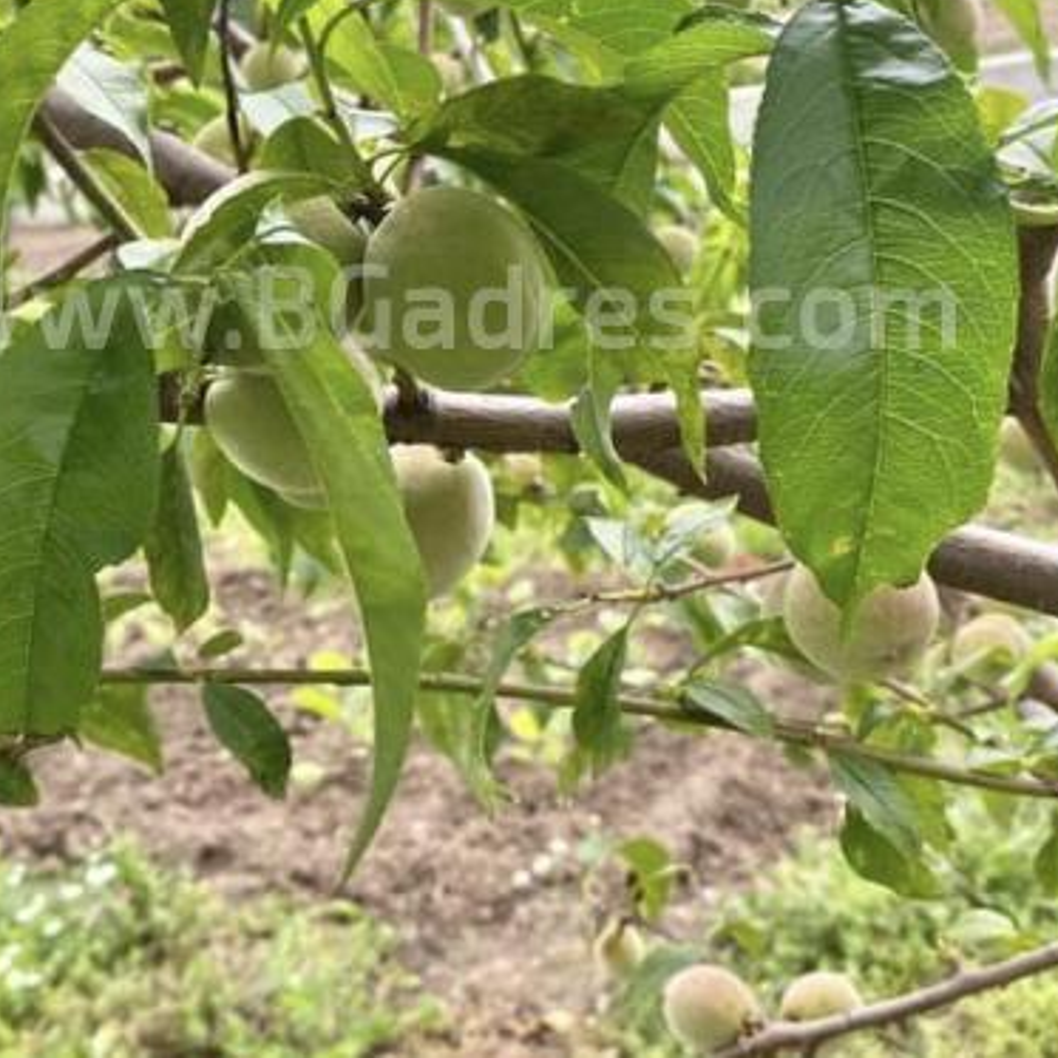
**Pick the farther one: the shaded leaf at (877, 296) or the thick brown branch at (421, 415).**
The more distant is the thick brown branch.

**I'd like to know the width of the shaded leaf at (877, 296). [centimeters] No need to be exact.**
Maybe 4 cm.

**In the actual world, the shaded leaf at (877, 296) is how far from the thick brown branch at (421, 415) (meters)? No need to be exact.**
About 0.17 m apart.

